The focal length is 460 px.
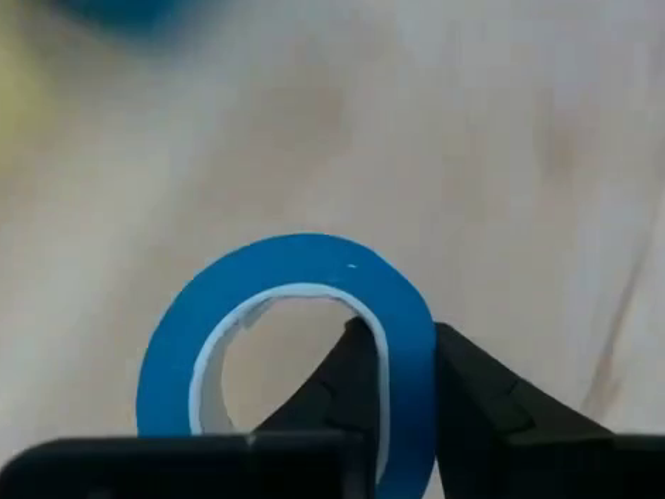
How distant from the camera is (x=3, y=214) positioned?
15.8cm

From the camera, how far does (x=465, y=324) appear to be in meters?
0.168

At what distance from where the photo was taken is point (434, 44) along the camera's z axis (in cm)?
18.5

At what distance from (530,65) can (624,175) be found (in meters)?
0.061

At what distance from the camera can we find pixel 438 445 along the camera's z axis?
0.288 feet

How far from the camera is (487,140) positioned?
181 mm

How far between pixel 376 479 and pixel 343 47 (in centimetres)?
15.5

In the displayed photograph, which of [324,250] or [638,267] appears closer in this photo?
[324,250]

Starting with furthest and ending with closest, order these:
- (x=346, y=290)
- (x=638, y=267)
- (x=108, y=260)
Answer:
1. (x=638, y=267)
2. (x=108, y=260)
3. (x=346, y=290)

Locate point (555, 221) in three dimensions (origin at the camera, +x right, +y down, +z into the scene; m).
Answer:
(0.090, -0.011, 0.179)

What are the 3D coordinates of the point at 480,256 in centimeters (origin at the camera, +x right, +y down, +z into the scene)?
(5.7, 0.3, 17.3)

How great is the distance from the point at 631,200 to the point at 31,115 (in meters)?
0.232

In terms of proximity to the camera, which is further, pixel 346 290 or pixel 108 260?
pixel 108 260

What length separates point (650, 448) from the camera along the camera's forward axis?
0.107ft

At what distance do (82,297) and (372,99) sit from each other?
126mm

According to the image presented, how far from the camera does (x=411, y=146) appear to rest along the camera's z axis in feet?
0.580

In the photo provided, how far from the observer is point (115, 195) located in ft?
0.533

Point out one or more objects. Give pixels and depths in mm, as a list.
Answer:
- blue tape roll (288,356): 160 mm
